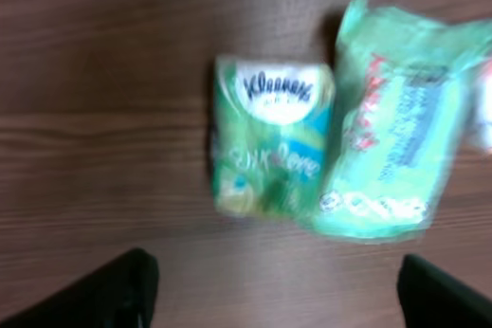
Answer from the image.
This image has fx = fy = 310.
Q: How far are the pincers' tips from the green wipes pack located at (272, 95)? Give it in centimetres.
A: 7 centimetres
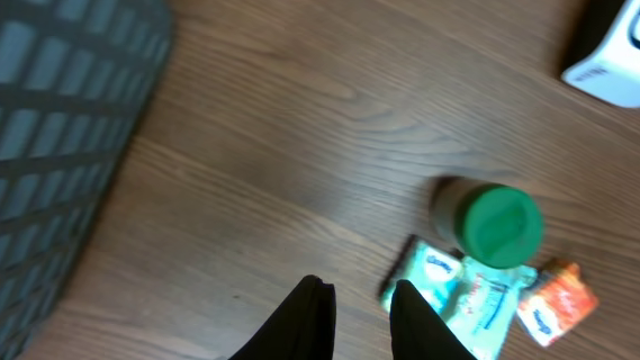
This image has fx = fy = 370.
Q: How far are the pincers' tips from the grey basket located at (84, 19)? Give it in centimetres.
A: 20 centimetres
